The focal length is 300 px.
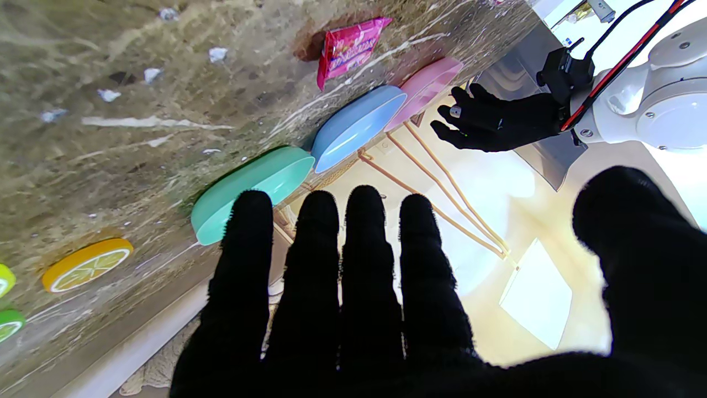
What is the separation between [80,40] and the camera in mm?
90

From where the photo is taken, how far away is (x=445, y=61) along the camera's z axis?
39.4cm

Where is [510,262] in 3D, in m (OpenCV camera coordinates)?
(0.424, 0.182, 0.818)

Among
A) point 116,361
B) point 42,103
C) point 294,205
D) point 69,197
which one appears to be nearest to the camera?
point 42,103

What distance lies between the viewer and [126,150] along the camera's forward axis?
5.68 inches

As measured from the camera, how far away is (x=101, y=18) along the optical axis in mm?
88

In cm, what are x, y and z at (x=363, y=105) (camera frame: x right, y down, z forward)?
(0.9, -9.1, 30.6)

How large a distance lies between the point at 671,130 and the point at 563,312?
2.360 ft

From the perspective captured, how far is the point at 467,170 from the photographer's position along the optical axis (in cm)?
86.0

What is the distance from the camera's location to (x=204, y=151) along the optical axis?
195 millimetres

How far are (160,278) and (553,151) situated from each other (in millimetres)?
1119

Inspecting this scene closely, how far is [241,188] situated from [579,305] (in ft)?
3.25

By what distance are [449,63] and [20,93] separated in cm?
40.7

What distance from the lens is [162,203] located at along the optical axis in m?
0.22

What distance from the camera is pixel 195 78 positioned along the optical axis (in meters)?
0.14

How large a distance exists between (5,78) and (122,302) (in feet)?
1.23

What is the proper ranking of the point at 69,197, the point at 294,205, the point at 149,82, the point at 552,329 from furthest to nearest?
the point at 552,329 → the point at 294,205 → the point at 69,197 → the point at 149,82

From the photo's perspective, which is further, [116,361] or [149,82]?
[116,361]

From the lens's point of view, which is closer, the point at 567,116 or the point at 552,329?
the point at 567,116

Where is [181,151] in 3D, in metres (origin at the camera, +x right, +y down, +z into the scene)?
(-0.102, -0.026, 0.177)

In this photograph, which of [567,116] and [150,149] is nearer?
[150,149]

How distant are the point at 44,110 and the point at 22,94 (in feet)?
0.03

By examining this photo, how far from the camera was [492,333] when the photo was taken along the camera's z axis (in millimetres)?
731
